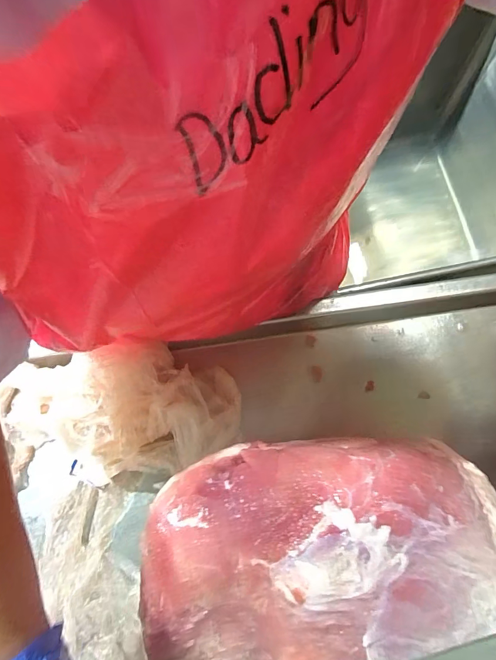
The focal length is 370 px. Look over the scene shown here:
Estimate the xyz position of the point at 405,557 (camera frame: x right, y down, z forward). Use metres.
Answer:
(0.113, 0.164, 0.257)

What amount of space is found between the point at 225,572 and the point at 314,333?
0.316m

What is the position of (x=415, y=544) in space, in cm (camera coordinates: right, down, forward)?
(12.1, 15.5, 25.9)

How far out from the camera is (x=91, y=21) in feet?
0.306

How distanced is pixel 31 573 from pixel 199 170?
11.10 inches

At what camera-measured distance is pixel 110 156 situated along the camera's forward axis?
0.128m

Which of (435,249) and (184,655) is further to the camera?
(435,249)

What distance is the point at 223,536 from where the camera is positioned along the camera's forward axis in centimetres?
28.4

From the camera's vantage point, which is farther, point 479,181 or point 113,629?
point 479,181

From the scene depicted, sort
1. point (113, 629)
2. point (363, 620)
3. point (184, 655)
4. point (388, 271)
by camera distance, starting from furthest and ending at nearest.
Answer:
1. point (388, 271)
2. point (113, 629)
3. point (184, 655)
4. point (363, 620)

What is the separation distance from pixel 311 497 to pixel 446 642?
126 mm

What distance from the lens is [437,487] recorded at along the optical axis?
27.7 centimetres

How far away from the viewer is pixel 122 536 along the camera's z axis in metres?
0.460

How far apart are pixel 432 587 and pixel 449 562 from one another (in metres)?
0.021

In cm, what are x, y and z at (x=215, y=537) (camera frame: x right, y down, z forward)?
(-2.5, 16.1, 28.4)

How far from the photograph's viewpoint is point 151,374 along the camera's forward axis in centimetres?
44.7

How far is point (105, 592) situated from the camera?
0.444m

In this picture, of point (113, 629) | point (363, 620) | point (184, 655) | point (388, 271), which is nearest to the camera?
point (363, 620)

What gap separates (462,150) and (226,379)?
1.251 metres

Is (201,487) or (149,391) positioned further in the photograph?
(149,391)

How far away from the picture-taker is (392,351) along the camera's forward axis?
19.79 inches

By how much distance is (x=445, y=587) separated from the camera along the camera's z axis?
25.0 centimetres

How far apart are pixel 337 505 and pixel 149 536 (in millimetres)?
154
